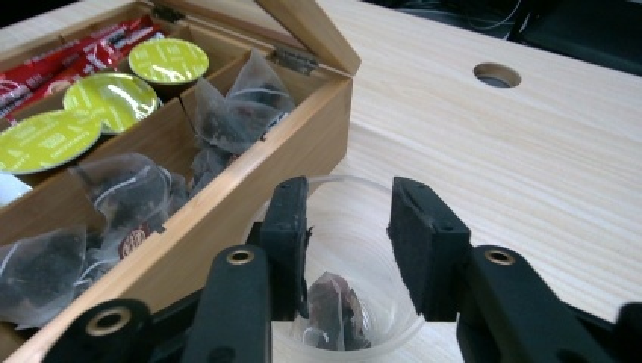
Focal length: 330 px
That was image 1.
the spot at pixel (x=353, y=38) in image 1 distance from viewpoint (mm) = 407
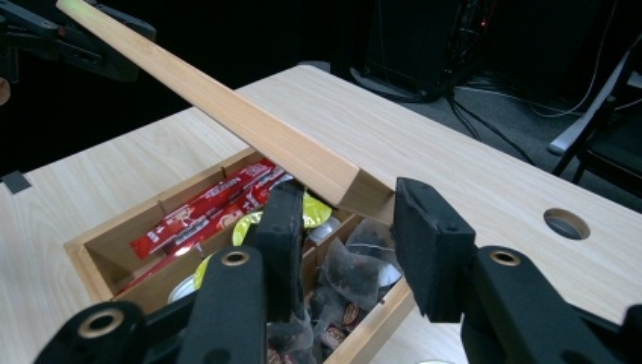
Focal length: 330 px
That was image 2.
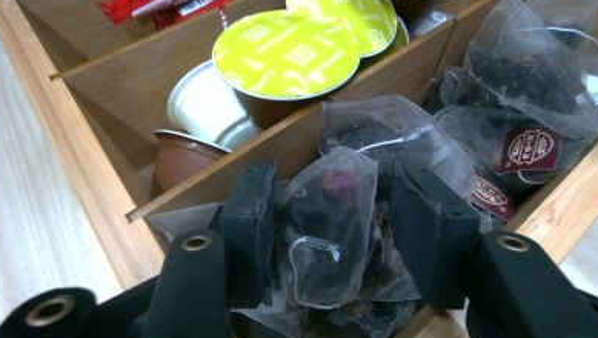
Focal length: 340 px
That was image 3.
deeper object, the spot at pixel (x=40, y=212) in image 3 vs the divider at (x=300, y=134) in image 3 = spot at pixel (x=40, y=212) in image 3
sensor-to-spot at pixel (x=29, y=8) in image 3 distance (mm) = 156
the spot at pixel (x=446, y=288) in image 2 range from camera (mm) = 75
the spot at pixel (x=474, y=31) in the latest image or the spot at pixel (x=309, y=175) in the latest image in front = spot at pixel (x=309, y=175) in the latest image
